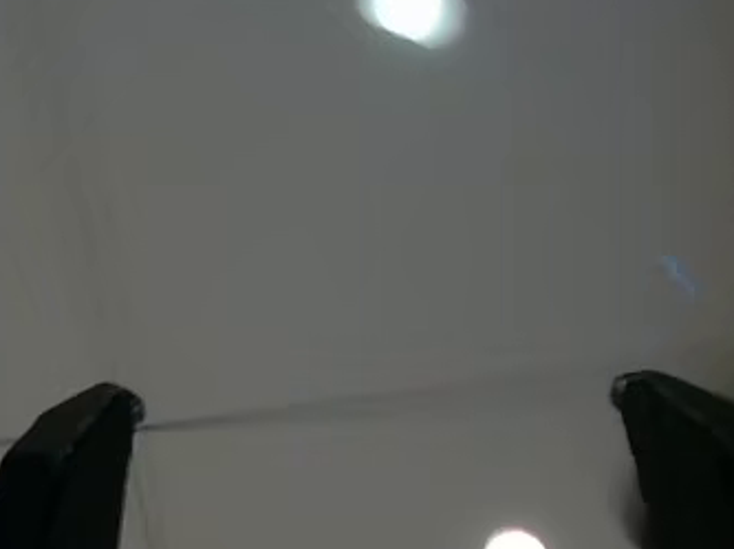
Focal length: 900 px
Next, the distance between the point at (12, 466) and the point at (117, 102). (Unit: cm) About 76.8 cm.
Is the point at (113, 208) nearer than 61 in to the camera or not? Yes.
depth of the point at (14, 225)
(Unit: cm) About 81.0 cm.
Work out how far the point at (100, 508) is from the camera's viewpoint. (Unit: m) About 0.092 m.
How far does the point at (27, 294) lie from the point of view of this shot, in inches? About 31.8 in.
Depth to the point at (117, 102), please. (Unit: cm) About 80.7 cm.
